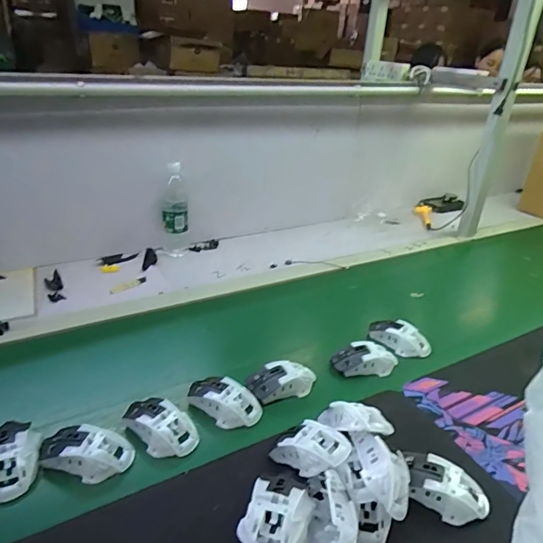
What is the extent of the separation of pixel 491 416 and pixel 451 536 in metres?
0.215

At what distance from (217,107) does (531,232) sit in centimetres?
99.4

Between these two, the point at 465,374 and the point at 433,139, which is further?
the point at 433,139

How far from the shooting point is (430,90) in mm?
1341

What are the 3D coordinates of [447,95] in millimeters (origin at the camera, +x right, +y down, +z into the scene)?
(535, -537, 1362)

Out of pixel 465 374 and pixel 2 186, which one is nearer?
pixel 465 374

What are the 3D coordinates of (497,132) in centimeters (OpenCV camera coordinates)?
(59.9, -36.8, 118.6)

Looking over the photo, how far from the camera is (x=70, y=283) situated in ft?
3.026

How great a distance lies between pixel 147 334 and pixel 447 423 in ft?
1.722

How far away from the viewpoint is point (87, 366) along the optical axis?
29.20 inches

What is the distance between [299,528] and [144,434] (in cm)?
25.2

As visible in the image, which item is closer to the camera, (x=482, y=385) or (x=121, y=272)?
(x=482, y=385)

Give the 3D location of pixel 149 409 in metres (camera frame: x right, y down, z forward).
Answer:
(-0.168, 0.191, 0.618)

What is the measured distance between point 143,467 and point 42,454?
0.411 feet

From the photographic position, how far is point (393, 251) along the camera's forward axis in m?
1.178

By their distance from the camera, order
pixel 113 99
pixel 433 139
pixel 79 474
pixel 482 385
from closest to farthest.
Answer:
pixel 79 474, pixel 482 385, pixel 113 99, pixel 433 139

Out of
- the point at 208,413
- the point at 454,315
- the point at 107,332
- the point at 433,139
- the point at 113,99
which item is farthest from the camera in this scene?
the point at 433,139

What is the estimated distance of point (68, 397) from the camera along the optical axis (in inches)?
27.11

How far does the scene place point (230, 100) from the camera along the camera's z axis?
1.115 m

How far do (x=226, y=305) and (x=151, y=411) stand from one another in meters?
0.315

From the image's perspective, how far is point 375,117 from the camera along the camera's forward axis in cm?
132.0

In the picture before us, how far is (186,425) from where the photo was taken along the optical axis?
61.2 centimetres

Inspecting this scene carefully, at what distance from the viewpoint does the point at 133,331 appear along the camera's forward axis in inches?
32.84
